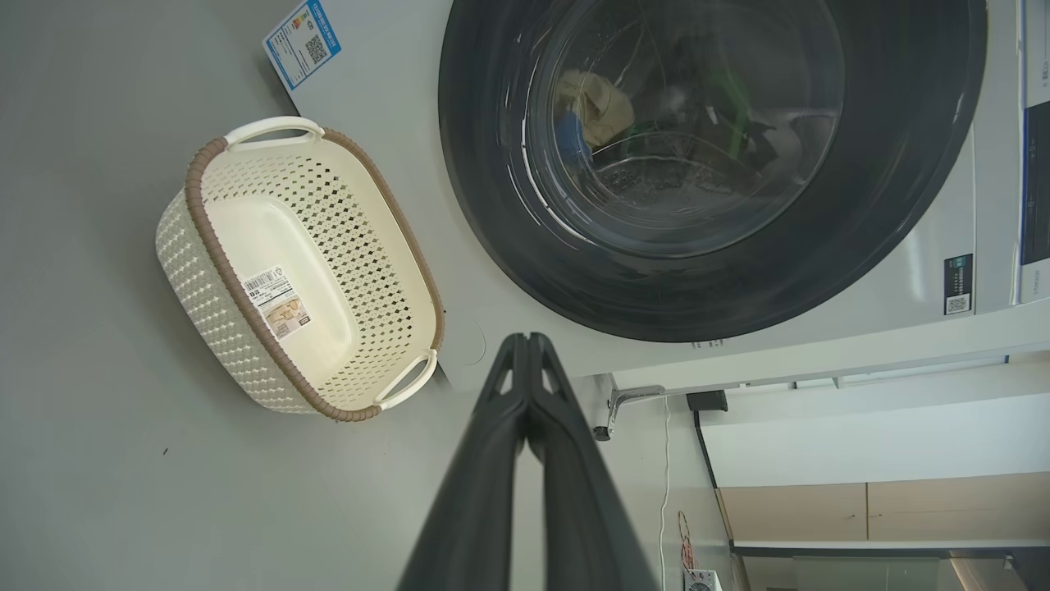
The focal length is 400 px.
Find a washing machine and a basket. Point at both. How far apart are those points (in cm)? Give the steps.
Washing machine: at (705, 177), depth ≈ 43.5 cm
Basket: at (293, 265), depth ≈ 49.8 cm
Difference in the image plane ≈ 49.6 cm
Depth difference = 49.8 - 43.5 = 6.3 cm
Total distance = √(difference in the image plane² + depth difference²) = √(49.6² + 6.3²) = 50.0 cm
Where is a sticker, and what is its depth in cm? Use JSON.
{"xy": [300, 42], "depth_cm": 48.7}
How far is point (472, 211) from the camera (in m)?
0.470
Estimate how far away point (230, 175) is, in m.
0.390
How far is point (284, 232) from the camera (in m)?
0.498
